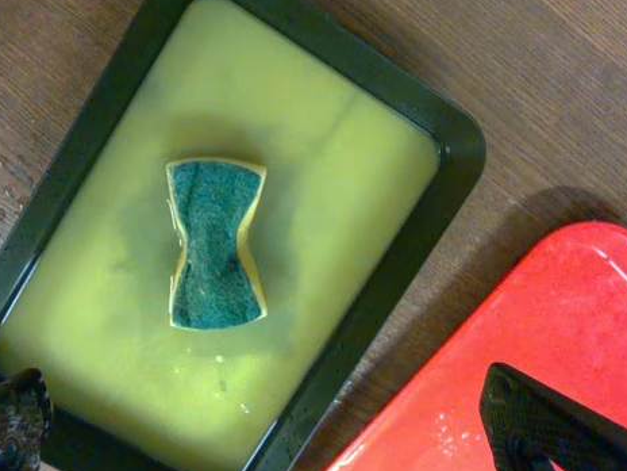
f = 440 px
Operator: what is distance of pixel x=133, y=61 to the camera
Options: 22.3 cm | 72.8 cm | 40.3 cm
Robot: 22.3 cm
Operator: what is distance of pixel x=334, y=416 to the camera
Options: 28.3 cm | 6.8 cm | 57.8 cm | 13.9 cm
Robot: 28.3 cm
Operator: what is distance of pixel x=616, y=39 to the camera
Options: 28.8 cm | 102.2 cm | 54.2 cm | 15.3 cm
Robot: 28.8 cm
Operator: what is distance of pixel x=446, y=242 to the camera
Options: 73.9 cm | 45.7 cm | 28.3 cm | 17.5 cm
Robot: 28.3 cm
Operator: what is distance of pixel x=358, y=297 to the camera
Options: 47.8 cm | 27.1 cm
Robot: 27.1 cm
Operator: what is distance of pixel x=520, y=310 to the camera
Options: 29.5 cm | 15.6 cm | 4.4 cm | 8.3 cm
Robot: 29.5 cm
